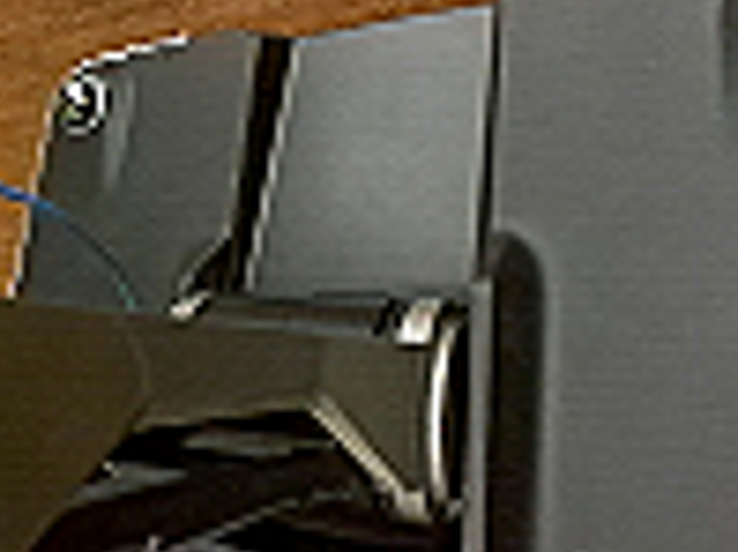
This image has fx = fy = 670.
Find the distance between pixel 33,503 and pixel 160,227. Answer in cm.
About 41.4 cm.
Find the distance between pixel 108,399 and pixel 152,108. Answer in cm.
About 45.6 cm.
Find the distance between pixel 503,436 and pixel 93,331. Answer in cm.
About 27.8 cm.
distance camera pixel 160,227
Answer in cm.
About 52.5 cm.
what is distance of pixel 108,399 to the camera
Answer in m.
About 0.156 m.
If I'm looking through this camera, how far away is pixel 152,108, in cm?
About 55.9 cm.
